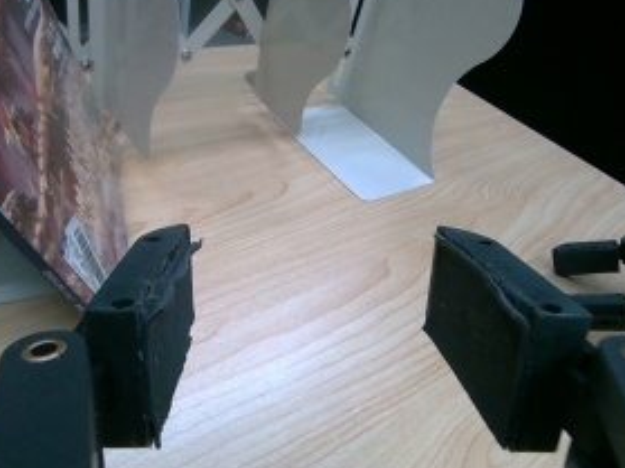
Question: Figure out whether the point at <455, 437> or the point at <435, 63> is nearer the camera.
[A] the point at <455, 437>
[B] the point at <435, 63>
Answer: A

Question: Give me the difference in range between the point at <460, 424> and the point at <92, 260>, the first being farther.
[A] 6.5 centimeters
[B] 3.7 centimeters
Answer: B

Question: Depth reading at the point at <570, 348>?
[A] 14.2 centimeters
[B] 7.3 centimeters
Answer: B

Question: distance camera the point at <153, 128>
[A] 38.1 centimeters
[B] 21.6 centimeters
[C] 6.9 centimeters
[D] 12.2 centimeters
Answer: A

